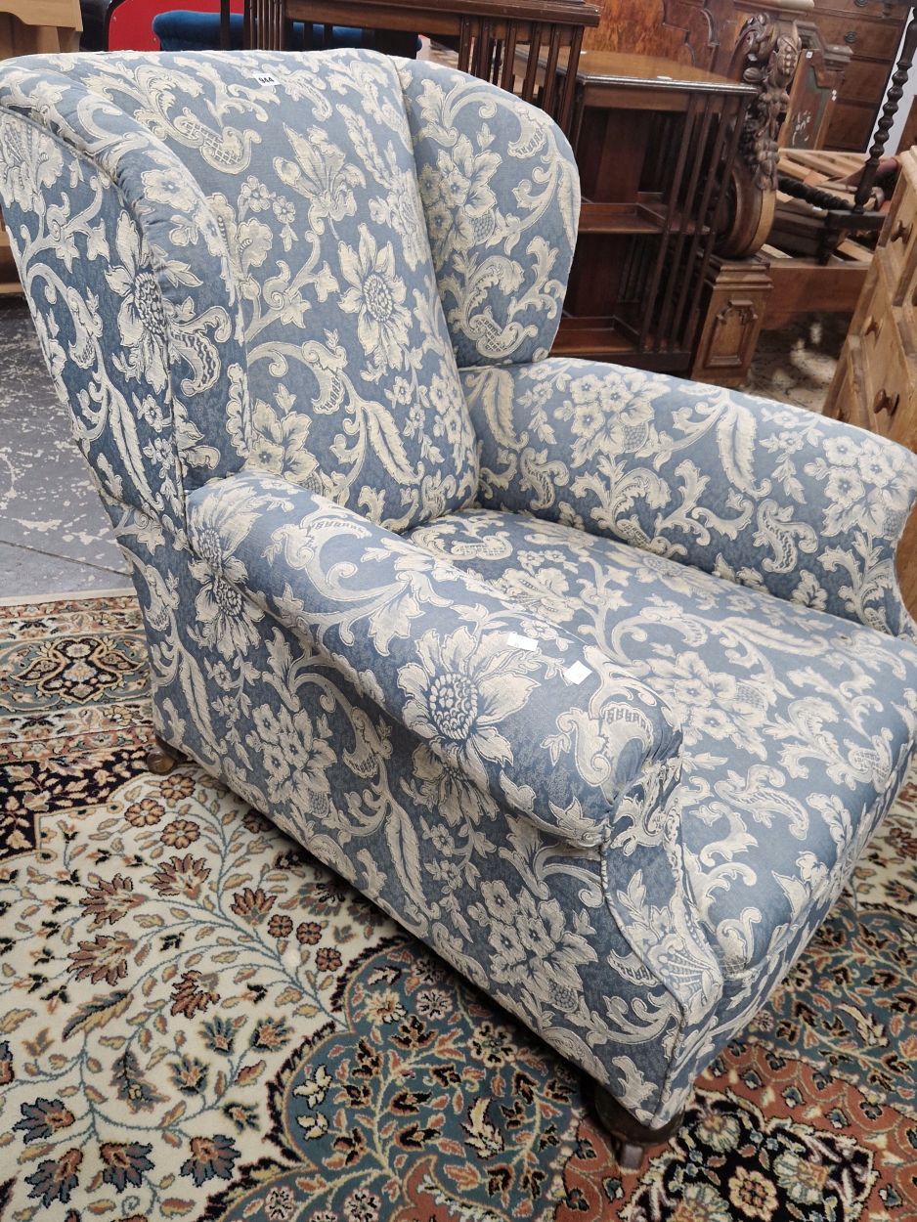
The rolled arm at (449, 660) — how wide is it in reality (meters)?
Close to 0.138 m.
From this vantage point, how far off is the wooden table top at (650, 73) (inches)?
116.0 in or so.
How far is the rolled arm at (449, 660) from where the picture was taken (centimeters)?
The rolled arm at (449, 660) sits about 134.0 cm away.
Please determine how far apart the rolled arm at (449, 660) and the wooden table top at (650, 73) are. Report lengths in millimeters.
roughly 1962 mm
